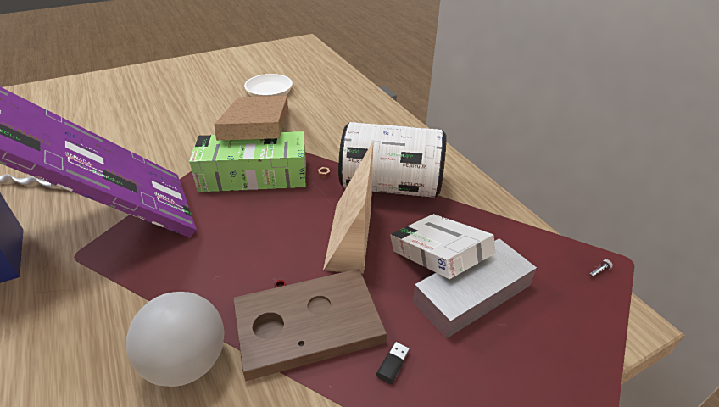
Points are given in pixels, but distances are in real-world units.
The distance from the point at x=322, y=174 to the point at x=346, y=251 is 15.2 cm.
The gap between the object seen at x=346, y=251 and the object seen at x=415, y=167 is 0.5 cm.
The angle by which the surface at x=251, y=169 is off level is 90°.
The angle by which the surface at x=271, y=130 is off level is 73°.
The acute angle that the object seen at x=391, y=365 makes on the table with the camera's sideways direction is 60°.
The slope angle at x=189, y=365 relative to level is 78°.
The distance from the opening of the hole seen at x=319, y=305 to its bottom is 0.4 cm.
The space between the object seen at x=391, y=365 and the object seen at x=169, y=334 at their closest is 11.7 cm.
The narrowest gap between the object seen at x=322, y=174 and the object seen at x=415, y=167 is 1.8 cm.
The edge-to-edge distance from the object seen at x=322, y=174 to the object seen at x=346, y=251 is 5.1 cm.
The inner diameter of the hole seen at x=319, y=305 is 2.0 cm.
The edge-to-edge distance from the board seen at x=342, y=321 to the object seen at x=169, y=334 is 1.3 cm.
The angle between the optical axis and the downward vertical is 50°.
